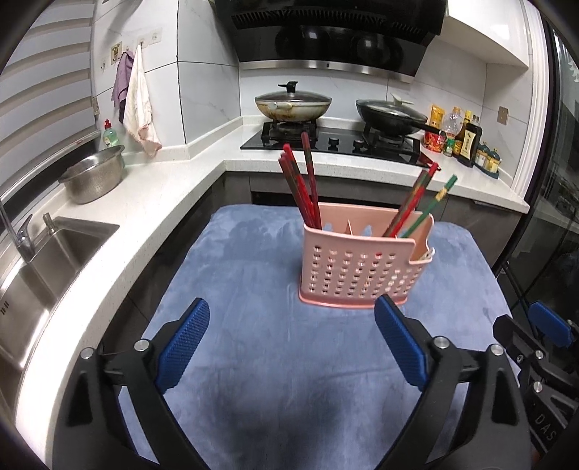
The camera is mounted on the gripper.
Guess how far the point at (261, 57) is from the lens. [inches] ~32.3 in
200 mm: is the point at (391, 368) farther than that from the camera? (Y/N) Y
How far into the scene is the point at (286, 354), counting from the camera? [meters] ~0.273 m
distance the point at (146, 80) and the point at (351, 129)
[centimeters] ~97.8 cm
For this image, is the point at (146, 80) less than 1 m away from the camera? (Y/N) Y
